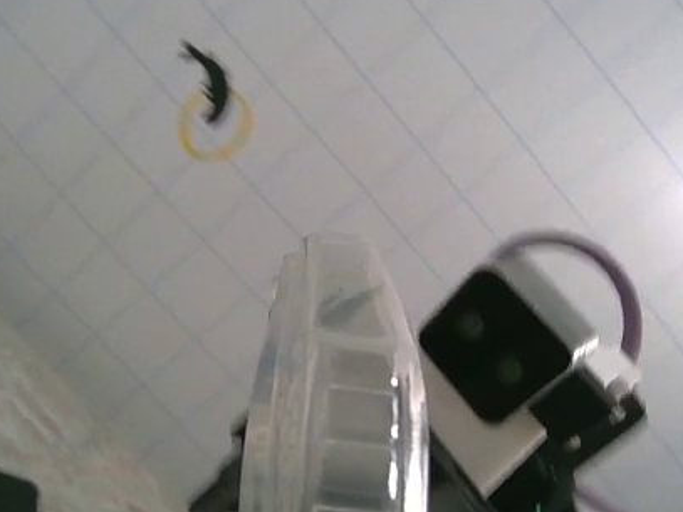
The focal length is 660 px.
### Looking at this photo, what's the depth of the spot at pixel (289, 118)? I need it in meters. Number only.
0.684

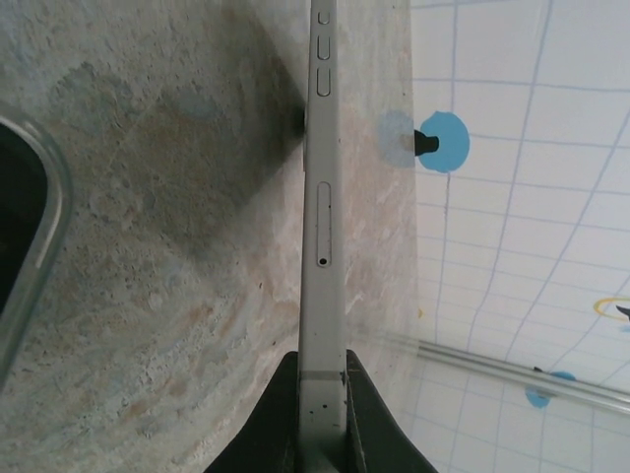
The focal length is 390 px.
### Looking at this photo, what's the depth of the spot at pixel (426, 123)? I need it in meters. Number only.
0.426

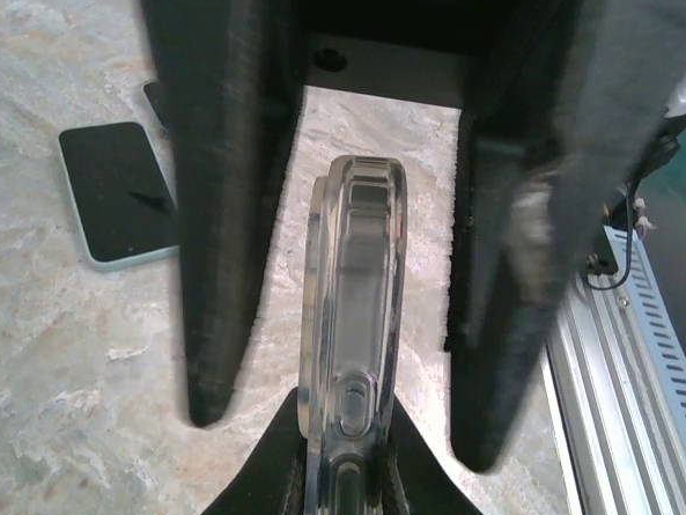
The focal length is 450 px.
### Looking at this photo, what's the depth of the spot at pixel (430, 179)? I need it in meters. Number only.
0.476

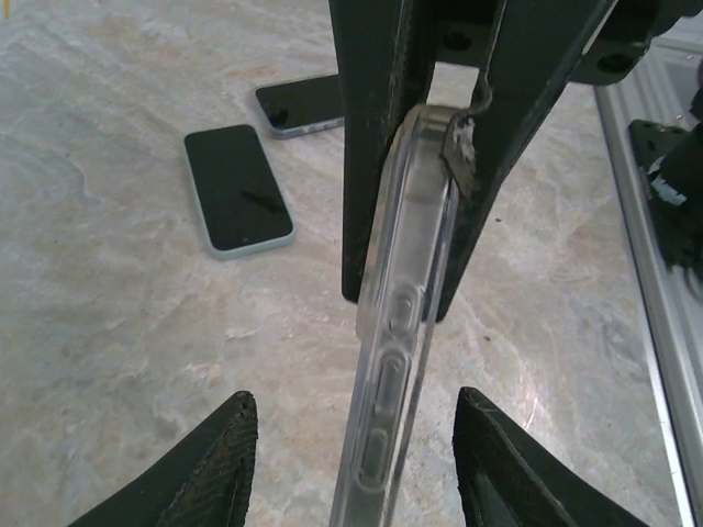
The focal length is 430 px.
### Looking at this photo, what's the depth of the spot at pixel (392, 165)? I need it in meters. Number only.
0.075

